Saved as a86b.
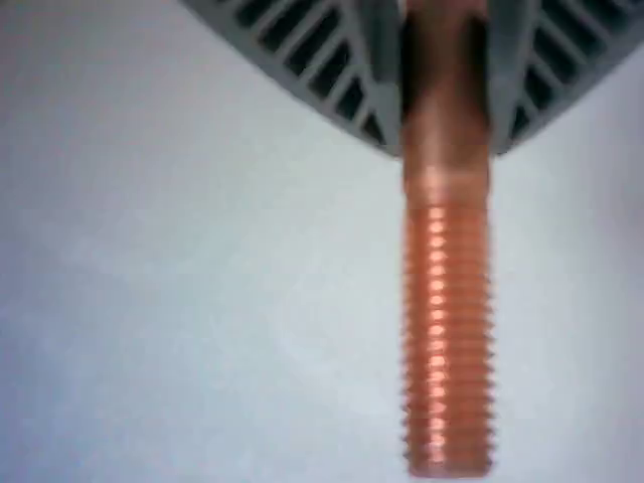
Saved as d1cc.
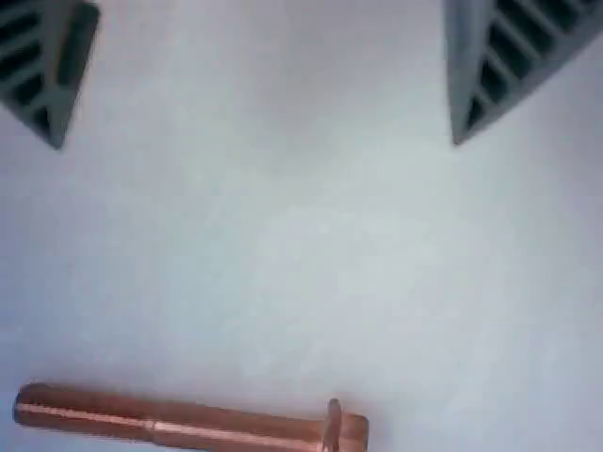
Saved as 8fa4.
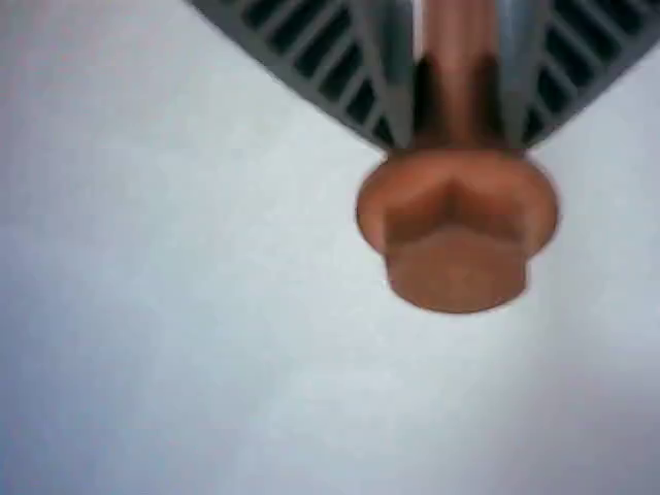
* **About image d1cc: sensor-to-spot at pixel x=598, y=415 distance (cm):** 15.6
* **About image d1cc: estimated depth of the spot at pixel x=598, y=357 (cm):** 16.5
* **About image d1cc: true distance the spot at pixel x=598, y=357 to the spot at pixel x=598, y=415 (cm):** 2.2
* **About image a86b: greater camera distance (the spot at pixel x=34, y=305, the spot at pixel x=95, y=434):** spot at pixel x=95, y=434
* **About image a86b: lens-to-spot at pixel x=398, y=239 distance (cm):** 19.8
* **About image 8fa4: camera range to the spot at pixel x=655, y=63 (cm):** 14.7
